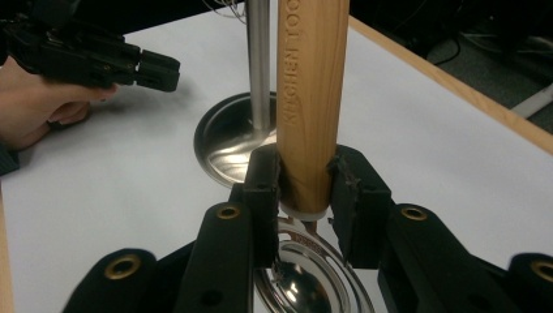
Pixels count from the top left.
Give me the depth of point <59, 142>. roughly 30.7 centimetres
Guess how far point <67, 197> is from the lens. roughly 26.7 centimetres
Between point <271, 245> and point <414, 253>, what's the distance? roughly 3.6 centimetres
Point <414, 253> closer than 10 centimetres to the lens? yes
